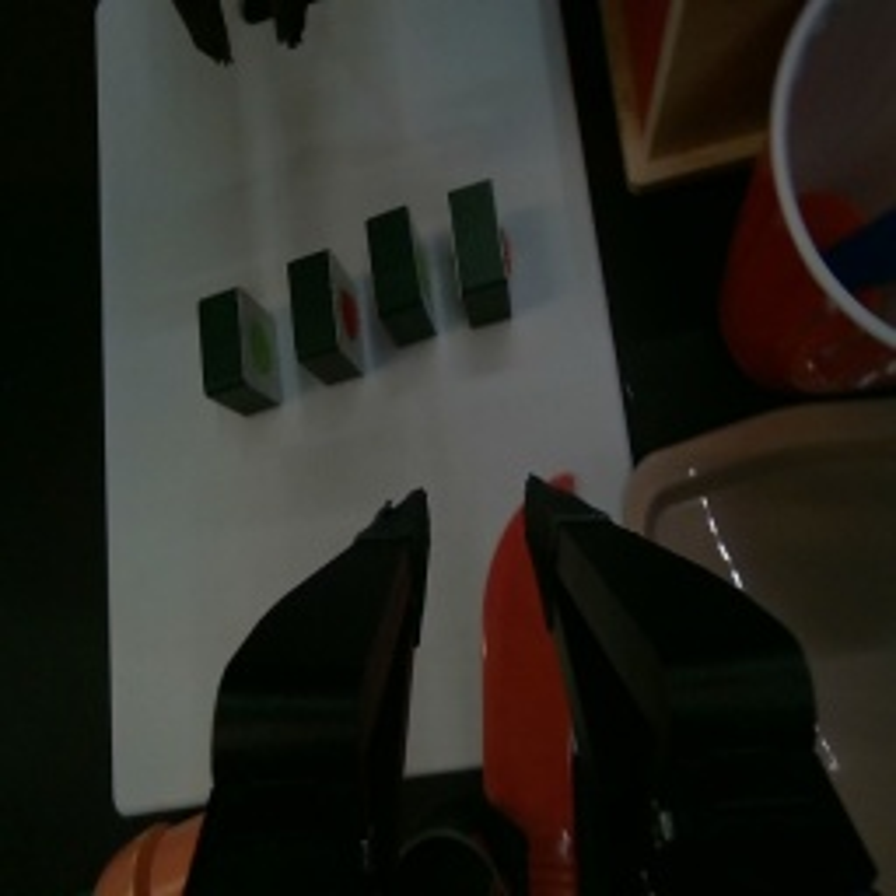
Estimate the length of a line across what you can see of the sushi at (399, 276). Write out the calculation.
Physical span ≈ 2.0 cm
Edges: (375, 282), (419, 272)
Span in pixels = √((419 − 375)² + (282 − 272)²) = 45 px
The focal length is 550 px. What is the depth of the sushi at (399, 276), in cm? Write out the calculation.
Distance = focal length × physical span / span in pixels = 550 × 2.0 / 45 = 24.4 cm
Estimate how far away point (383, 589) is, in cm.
9.4
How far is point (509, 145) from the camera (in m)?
0.275
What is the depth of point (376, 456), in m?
0.267
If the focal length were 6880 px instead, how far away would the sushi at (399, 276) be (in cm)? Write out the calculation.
Distance = focal length × physical span / span in pixels = 6880 × 2.0 / 45 = 305.8 cm
